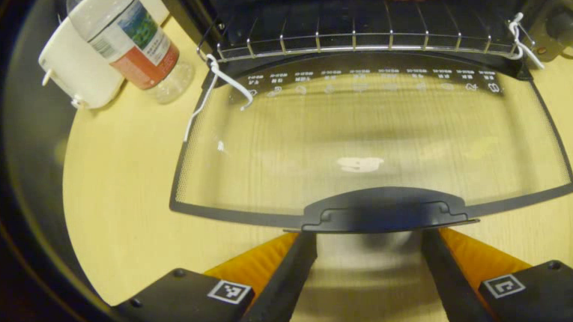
<question>Could you work out the distance between the spot at pixel (218, 230) and the spot at pixel (525, 132) (metres)?</question>
<answer>0.267 m</answer>
<question>I'm trying to figure out how much farther back the spot at pixel (374, 83) is than the spot at pixel (290, 241). Any idea (metres)?</question>
<answer>0.035 m</answer>
<question>Is the spot at pixel (218, 230) nearer the camera than the spot at pixel (249, 258) is?</question>
<answer>Nope</answer>
<question>What's the range from the camera to the spot at pixel (511, 230) (metres)?</question>
<answer>0.110 m</answer>
<question>Please give distance of the spot at pixel (249, 258) from the spot at pixel (290, 241). Answer in metres.</question>
<answer>0.031 m</answer>
<question>What's the range from the camera to the spot at pixel (525, 132) (metres)?</question>
<answer>0.120 m</answer>
<question>So how far is the spot at pixel (504, 108) from the spot at pixel (374, 83) (metres)?</question>
<answer>0.117 m</answer>
